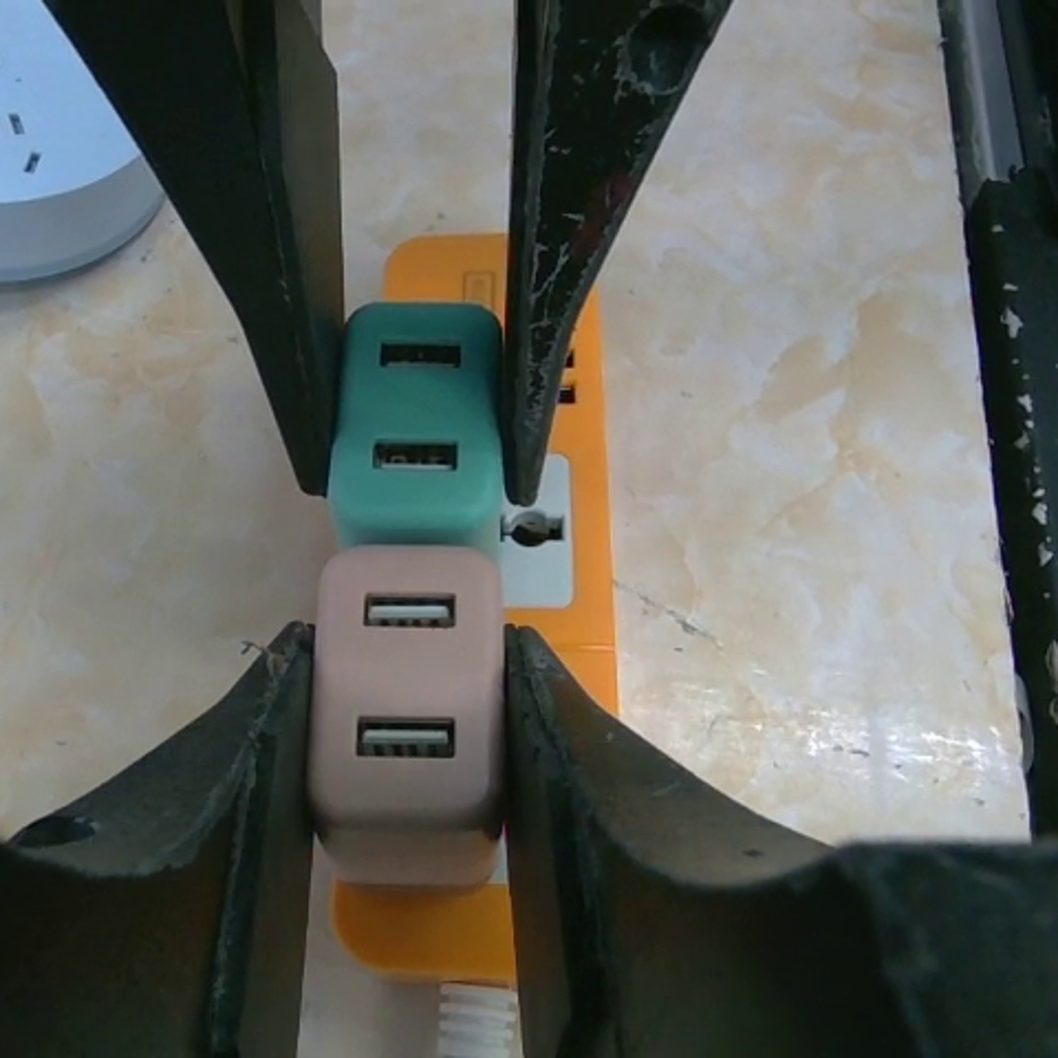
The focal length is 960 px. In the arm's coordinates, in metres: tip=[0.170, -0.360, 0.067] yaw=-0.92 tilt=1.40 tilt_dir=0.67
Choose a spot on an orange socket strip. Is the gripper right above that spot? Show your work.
Orange socket strip: pixel (417, 935)
Spot straight below the gripper: (410, 652)
Gap right in the image ≈ -0.002 m
Gap up in the image ≈ -0.039 m
Image right, in the arm's axes = (cos(yaw), sin(yaw)) = (cos(-0.92), sin(-0.92)) = (0.606, -0.796)
Image up, in the arm's axes = (-sin(yaw), cos(yaw)) = (0.796, 0.606)
Move = gap right · image right + gap up · image up = -0.002 · (0.606, -0.796) + (-0.039) · (0.796, 0.606) = (-0.032, -0.022) m
New position = tip + move = (0.170, -0.360) + (-0.032, -0.022) = (0.138, -0.382) m
Distance to move = √((-0.032)² + (-0.022)²) = 0.039 m
Lined up (within 0.02 m)? 0.039 ≥ 0.02, so no
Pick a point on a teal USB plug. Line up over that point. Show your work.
Teal USB plug: pixel (417, 472)
Spot straight below the gripper: (410, 652)
Gap right in the image ≈ 0.005 m
Gap up in the image ≈ 0.018 m
Image right, in the arm's axes = (cos(yaw), sin(yaw)) = (cos(-0.92), sin(-0.92)) = (0.606, -0.796)
Image up, in the arm's axes = (-sin(yaw), cos(yaw)) = (0.796, 0.606)
Move = gap right · image right + gap up · image up = 0.005 · (0.606, -0.796) + 0.018 · (0.796, 0.606) = (0.017, 0.007) m
New position = tip + move = (0.170, -0.360) + (0.017, 0.007) = (0.187, -0.353) m
Distance to move = √(0.017² + 0.007²) = 0.018 m
Lined up before the move (within 0.02 m)? 0.018 < 0.02, so yes
